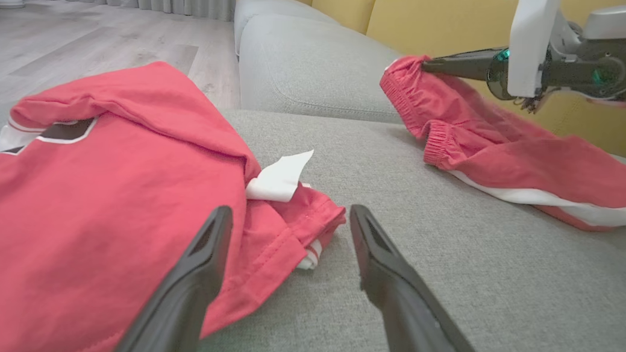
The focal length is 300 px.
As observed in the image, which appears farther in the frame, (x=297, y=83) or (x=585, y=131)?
(x=585, y=131)

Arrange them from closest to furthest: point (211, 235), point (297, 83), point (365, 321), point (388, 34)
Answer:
point (211, 235) → point (365, 321) → point (297, 83) → point (388, 34)

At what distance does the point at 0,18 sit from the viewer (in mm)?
1808

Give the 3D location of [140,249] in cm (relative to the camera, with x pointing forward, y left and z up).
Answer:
(11.4, 7.1, -3.0)

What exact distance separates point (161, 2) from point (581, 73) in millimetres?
3634

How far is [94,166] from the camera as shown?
0.450ft

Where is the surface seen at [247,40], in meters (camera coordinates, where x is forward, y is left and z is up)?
(1.124, 0.249, 0.515)

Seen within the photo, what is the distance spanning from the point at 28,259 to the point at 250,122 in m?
0.242

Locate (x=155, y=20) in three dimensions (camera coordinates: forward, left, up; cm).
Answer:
(251.6, 137.7, 136.1)

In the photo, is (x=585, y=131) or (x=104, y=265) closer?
(x=104, y=265)

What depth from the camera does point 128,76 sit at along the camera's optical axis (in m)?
0.196

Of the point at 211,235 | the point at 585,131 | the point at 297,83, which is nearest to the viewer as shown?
the point at 211,235

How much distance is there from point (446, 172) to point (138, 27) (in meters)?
2.692

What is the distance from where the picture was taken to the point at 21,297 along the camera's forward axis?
92mm

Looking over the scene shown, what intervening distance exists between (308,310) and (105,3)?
3816mm

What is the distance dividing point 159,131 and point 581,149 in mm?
344

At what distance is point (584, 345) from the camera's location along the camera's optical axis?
6.28 inches

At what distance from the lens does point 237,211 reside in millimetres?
138

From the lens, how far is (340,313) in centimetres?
14.5

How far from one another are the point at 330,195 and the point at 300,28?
3.200 feet

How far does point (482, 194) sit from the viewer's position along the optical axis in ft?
0.875

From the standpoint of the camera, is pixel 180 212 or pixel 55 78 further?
pixel 55 78

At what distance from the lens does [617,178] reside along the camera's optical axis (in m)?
0.257
